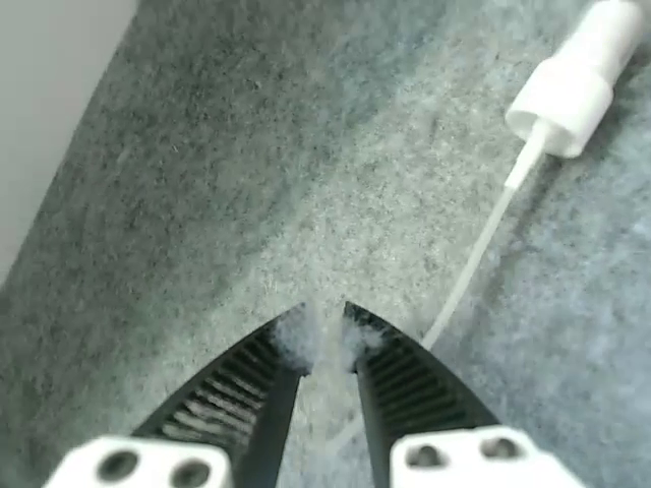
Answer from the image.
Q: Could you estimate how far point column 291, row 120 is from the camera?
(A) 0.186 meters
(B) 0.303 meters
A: (A) 0.186 meters
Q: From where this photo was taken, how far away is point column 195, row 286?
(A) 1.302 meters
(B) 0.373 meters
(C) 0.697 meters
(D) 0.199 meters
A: (D) 0.199 meters
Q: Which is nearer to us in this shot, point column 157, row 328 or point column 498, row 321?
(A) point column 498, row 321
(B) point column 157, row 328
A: (A) point column 498, row 321
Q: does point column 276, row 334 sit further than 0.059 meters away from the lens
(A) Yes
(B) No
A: (A) Yes
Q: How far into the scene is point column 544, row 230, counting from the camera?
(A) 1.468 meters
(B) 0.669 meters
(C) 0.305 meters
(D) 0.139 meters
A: (D) 0.139 meters
